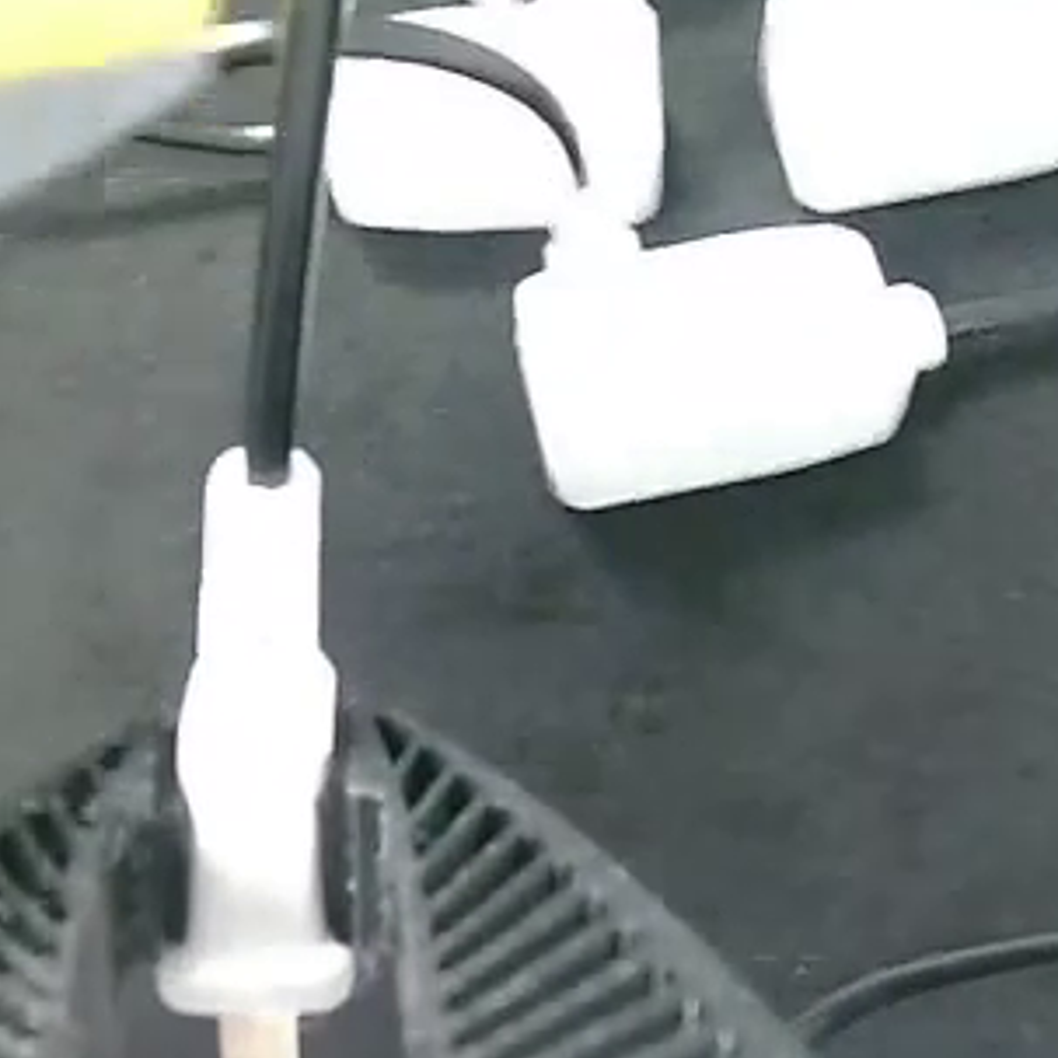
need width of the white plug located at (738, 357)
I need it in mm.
Something like 33mm.
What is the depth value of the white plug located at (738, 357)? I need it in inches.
It's 8.3in away.
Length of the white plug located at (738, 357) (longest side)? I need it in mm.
It's about 56mm long.
